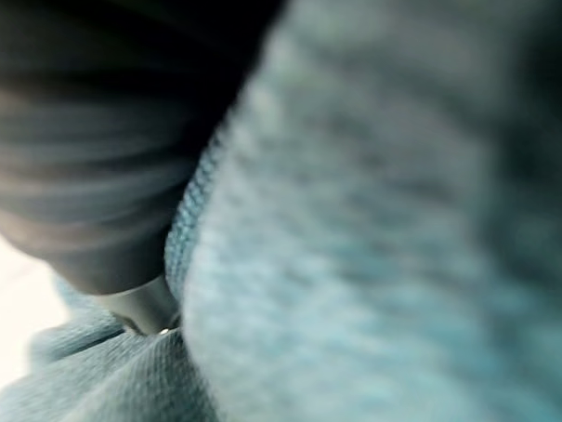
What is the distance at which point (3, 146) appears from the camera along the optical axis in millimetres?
47

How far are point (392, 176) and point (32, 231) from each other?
7.6 cm

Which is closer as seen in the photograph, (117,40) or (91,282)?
(117,40)

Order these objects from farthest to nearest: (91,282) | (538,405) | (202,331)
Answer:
(91,282), (202,331), (538,405)

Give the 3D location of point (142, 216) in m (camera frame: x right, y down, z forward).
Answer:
(-0.031, 0.001, 0.063)

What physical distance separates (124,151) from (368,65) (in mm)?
43

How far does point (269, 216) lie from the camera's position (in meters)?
0.047

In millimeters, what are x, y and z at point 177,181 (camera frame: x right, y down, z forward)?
(-22, -6, 61)

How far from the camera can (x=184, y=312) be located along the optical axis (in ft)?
0.205

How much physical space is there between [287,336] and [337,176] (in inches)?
1.05

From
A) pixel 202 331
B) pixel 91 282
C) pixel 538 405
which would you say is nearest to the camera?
pixel 538 405

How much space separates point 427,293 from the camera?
36 mm

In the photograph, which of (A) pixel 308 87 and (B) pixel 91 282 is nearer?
(A) pixel 308 87

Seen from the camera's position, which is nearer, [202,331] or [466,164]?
[466,164]

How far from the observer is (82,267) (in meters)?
0.072

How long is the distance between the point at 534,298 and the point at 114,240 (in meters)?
0.077

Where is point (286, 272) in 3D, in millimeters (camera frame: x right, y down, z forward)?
(1, 10, 45)

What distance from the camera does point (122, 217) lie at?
0.204 ft

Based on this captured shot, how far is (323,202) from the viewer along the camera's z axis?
4.2 cm

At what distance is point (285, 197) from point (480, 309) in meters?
0.029

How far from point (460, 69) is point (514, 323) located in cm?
2.9

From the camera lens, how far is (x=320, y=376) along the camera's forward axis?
0.137 ft

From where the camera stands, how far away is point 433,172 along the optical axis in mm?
36
